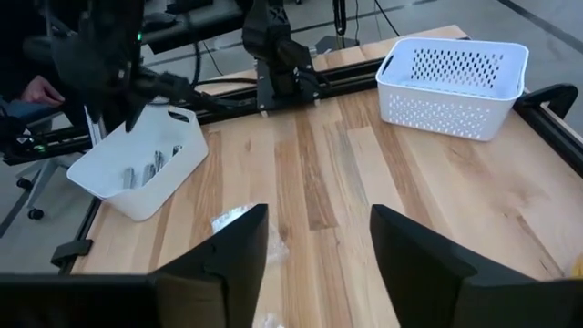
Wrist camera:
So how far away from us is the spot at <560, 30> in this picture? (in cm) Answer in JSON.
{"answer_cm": 203.8}

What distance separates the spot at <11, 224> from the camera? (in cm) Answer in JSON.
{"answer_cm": 168.1}

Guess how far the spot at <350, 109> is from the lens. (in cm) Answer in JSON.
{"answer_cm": 55.6}

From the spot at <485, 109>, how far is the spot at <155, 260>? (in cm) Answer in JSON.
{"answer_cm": 50.3}

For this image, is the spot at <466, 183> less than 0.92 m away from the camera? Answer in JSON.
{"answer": true}

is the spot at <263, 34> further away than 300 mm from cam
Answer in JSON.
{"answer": true}

